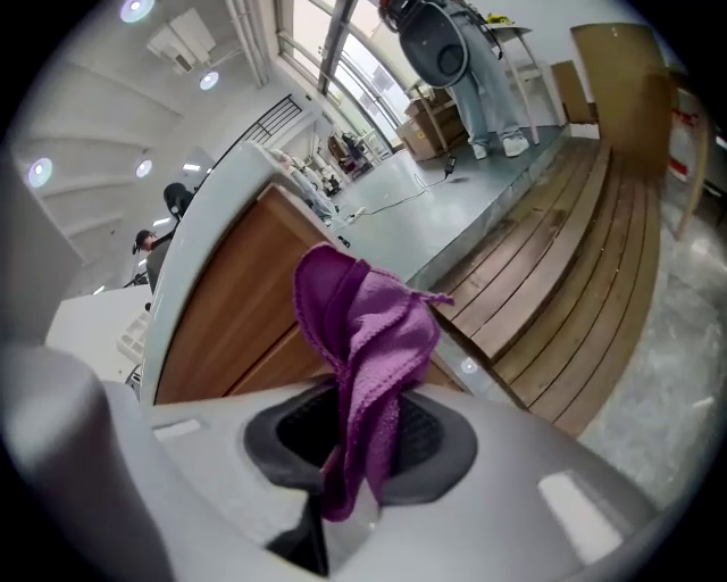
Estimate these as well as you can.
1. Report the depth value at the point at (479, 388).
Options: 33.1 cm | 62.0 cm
62.0 cm
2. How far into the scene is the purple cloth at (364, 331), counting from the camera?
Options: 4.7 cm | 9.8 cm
9.8 cm
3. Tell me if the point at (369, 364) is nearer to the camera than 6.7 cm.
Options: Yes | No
No
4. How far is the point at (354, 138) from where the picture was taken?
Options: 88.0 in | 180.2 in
180.2 in
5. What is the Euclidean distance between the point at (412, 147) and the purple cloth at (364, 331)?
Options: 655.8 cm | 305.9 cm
305.9 cm
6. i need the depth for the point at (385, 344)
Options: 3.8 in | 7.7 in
3.8 in
